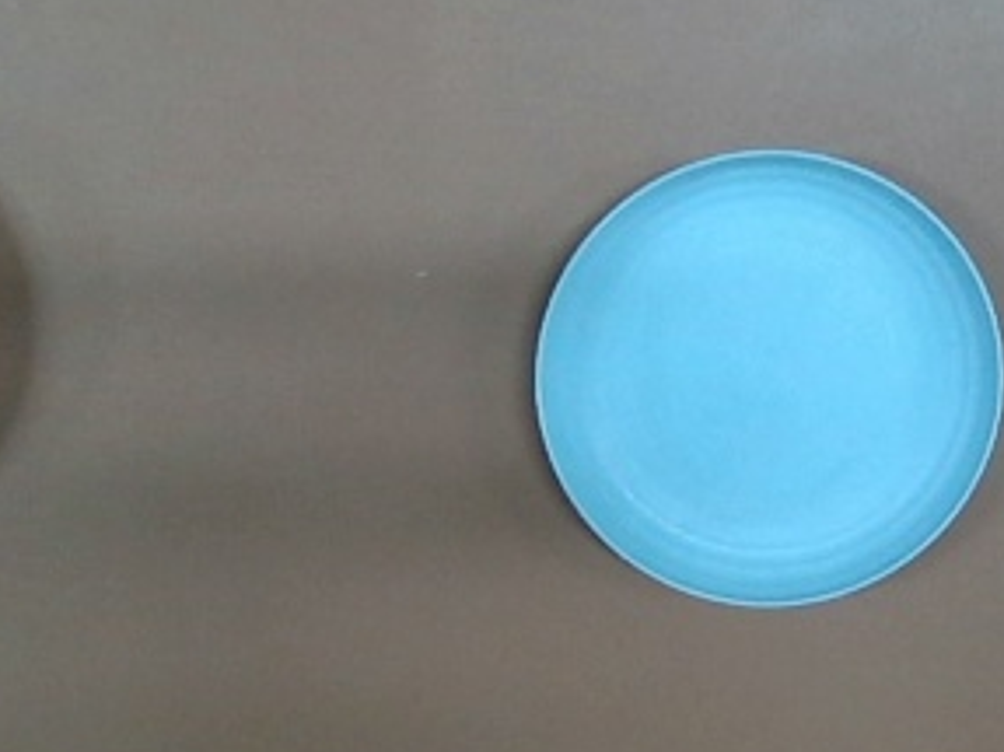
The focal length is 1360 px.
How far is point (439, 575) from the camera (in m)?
0.62
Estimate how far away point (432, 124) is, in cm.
58.3
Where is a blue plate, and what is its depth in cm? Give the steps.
Location: (771, 334)
Edge pixels: (536, 377), (1002, 377)
Size in pixels = 1002 − 536 = 466 px
Actual size ≈ 20.3 cm
Distance = focal length × actual size / size in pixels = 1360 × 20.3 / 466 = 59.2 cm
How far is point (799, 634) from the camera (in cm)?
62.2
